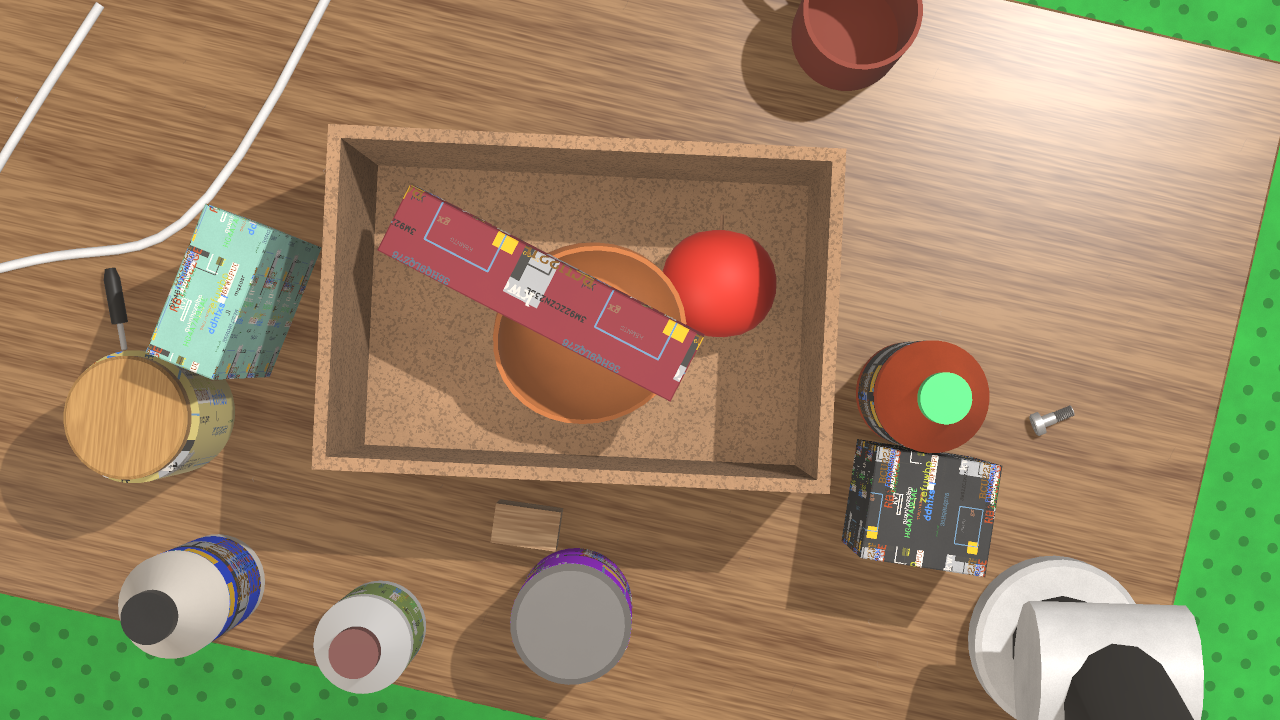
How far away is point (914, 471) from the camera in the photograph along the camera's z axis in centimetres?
122.8

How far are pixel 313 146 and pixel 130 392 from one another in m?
0.23

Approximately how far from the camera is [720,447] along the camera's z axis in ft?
4.41

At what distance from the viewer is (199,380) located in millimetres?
1261

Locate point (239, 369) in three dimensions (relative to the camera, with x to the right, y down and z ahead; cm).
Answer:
(-24.3, 0.6, 123.3)

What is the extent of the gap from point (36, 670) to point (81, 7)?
3.386 feet

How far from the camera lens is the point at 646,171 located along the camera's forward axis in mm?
1295

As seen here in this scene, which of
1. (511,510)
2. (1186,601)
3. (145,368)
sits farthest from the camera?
(1186,601)

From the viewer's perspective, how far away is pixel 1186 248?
1.35m

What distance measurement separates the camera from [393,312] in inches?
52.87

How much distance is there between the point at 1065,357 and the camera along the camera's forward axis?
1346 millimetres

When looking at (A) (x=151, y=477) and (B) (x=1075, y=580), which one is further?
(B) (x=1075, y=580)

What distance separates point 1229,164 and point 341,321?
593mm

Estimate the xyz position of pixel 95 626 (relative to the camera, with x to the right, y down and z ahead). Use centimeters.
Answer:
(-58.0, 28.4, 216.6)

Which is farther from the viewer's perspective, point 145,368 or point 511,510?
point 511,510

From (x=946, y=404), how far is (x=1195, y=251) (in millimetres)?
275

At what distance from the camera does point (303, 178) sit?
134.6cm

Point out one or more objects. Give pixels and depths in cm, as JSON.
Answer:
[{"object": "block", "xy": [526, 525], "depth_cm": 130.7}, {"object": "jar", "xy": [146, 417], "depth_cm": 121.2}]
